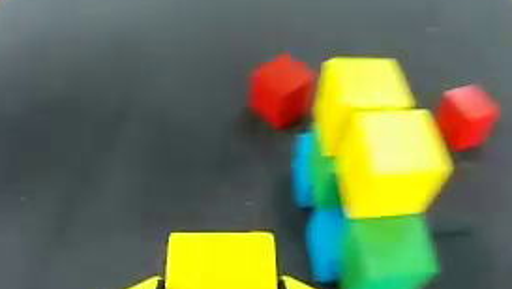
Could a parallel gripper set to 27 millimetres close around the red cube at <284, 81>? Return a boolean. False
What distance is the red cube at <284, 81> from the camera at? About 24.6 centimetres.
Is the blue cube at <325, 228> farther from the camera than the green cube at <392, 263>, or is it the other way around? The blue cube.
